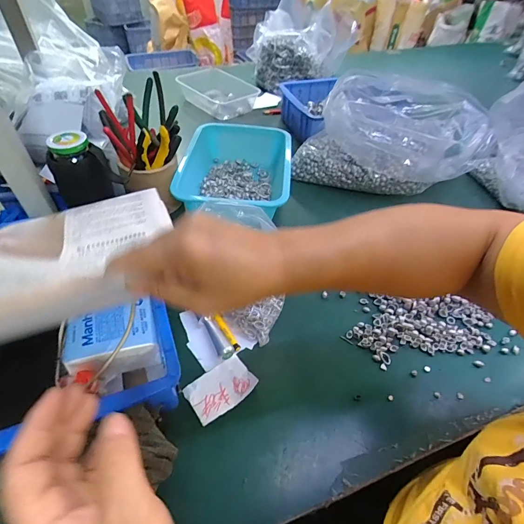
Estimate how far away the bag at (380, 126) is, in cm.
61.5
